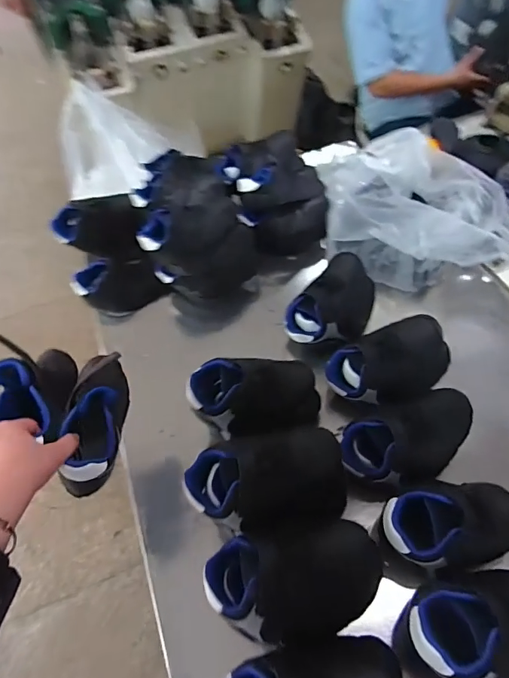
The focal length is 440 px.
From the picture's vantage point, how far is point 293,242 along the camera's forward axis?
1067 mm

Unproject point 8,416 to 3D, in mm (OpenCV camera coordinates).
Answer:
(-292, 91, 535)

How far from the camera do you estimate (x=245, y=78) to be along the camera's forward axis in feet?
6.395

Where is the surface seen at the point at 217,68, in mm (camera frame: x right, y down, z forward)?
(-157, -1177, 1899)

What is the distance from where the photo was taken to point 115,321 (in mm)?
968

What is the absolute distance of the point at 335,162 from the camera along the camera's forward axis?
106.9 centimetres

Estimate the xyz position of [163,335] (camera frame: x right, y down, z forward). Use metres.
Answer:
(-0.208, -0.008, 1.014)

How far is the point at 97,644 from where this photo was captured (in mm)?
1259

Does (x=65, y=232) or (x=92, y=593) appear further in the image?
(x=92, y=593)

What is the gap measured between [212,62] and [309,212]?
1.285 m

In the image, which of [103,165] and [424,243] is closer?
[424,243]

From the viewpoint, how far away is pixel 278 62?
6.300 feet

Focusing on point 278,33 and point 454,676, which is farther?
point 278,33

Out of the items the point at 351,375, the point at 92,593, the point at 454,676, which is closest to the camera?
the point at 454,676

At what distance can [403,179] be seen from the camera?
100.7cm

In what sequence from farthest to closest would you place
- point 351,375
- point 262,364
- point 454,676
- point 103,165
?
point 103,165
point 351,375
point 262,364
point 454,676

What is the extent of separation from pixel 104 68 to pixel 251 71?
63.7 cm

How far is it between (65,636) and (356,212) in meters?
1.371

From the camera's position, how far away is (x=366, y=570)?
1.980ft

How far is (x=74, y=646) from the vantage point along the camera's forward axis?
4.139ft

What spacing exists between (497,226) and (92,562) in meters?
1.394

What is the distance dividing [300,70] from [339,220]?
1455 millimetres

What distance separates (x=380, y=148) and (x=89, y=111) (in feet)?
3.665
